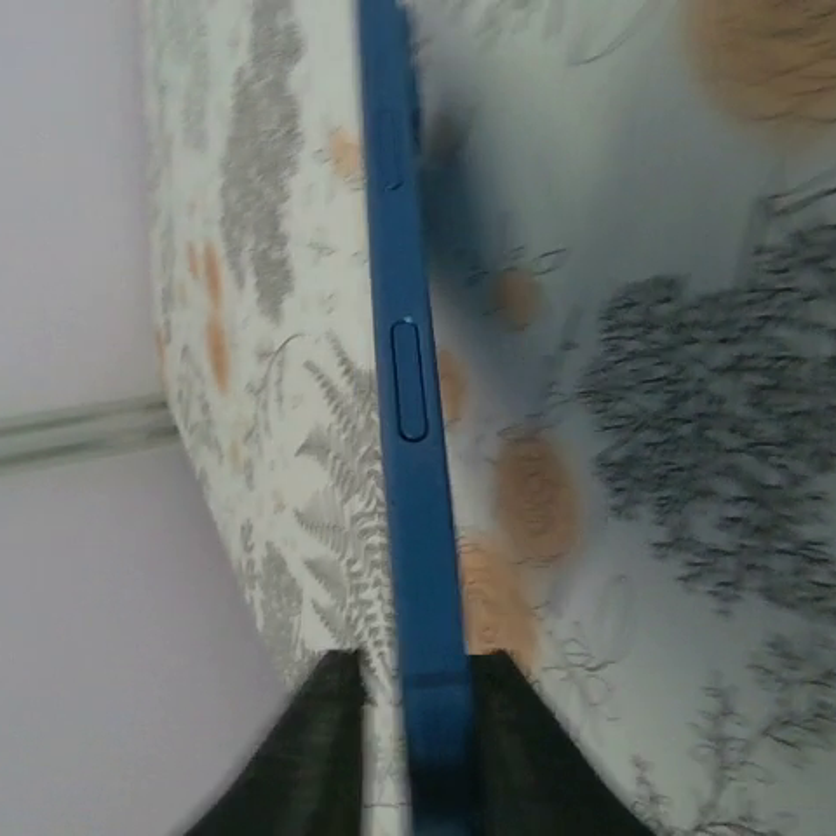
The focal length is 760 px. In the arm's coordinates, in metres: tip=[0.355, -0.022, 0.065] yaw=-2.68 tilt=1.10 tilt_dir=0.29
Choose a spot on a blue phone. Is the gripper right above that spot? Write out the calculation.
Blue phone: pixel (417, 478)
Spot straight below the gripper: (723, 587)
Error right in the picture ~ -0.001 m
Error up in the picture ~ 0.028 m
Picture right, in the arm's axes = (cos(yaw), sin(yaw)) = (cos(-2.68), sin(-2.68)) = (-0.895, -0.445)
Picture up, in the arm's axes = (-sin(yaw), cos(yaw)) = (0.445, -0.895)
Move = error right * picture right + error up * picture up = -0.001 * (-0.895, -0.445) + 0.028 * (0.445, -0.895) = (0.013, -0.025) m
Goal = tip + move = (0.355, -0.022) + (0.013, -0.025) = (0.368, -0.047) m
Distance to move = sqrt(0.013**2 + (-0.025)**2) = 0.028 m
Lined up (within 0.02 m)? 0.028 >= 0.02, so no
